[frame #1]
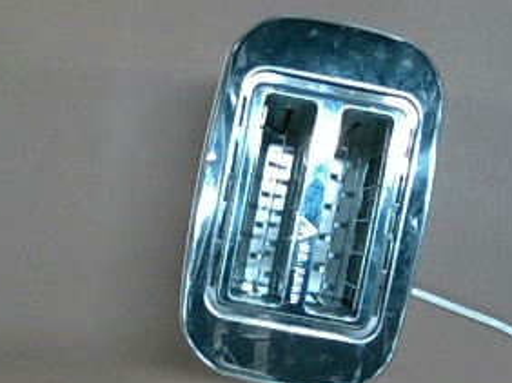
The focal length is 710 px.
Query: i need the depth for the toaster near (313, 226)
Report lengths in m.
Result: approximately 0.472 metres
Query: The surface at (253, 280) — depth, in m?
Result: approximately 0.540 metres
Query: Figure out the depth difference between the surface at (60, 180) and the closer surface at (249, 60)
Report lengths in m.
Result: approximately 0.175 metres
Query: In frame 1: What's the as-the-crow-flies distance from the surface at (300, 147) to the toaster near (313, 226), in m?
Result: approximately 0.088 metres
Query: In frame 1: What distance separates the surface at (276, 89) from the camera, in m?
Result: approximately 0.474 metres
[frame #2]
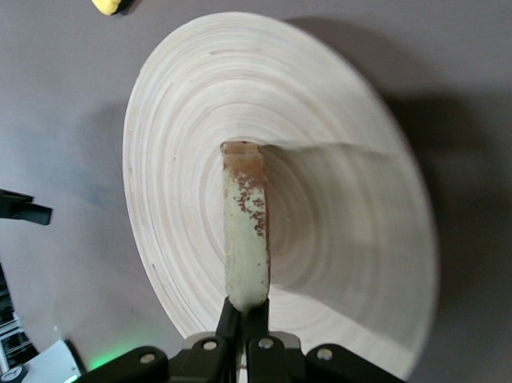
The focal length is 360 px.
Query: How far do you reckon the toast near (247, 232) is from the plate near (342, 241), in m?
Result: approximately 0.103 metres
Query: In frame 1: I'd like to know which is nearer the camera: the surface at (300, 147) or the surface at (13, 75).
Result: the surface at (300, 147)
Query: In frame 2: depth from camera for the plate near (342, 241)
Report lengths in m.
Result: approximately 0.230 metres
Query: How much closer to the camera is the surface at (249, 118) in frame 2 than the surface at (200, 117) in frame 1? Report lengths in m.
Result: 0.394 metres
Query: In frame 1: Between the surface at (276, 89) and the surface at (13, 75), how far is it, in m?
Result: approximately 0.298 metres
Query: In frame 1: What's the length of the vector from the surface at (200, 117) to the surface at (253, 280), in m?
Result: approximately 0.184 metres
